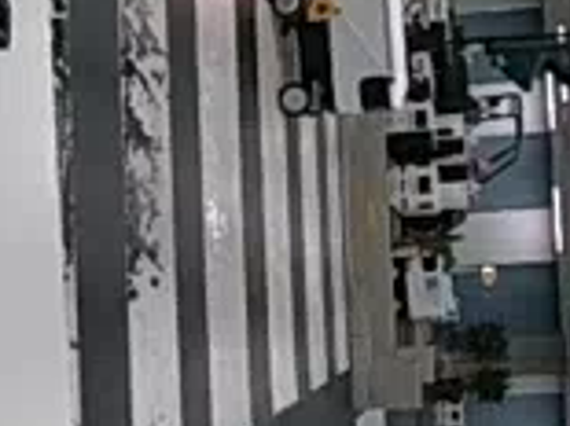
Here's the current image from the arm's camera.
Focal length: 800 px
How much larger is the depth of point x=450, y=387 than that of point x=273, y=141? Measure in m.
Point x=450, y=387 is 9.09 metres farther back.

Estimate depth: point x=343, y=104. Measure in m.
That's 4.56 metres.

Distance from camera: which is greater, point x=509, y=159 or point x=60, y=115?
That's point x=509, y=159.

How far is it from point x=273, y=141 over to point x=60, y=115? Measure in m.
roughly 2.32 metres

Give the depth of point x=314, y=178 relative to the camera. Measure in m.
It's about 5.51 metres away.

From the viewpoint of this shot, is point x=222, y=97 under 5 metres away? Return a boolean.
True

What's the as-the-crow-flies distance from point x=450, y=387 to point x=314, y=178? Measure in m.
About 9.02 metres.

Give an estimate of the distance between point x=222, y=97 and point x=343, y=104. Measure in m.
Best guess: 1.16 metres.

